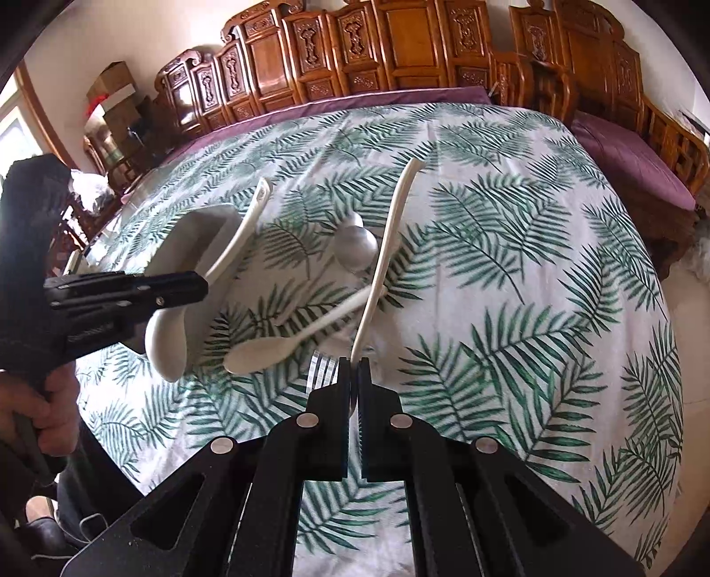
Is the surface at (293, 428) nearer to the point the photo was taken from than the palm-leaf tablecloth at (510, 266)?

yep

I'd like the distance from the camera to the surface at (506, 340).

approximately 7.7 inches

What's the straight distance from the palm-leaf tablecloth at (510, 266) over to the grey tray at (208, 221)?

approximately 15.0 inches

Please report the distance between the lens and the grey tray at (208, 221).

approximately 13.4 inches

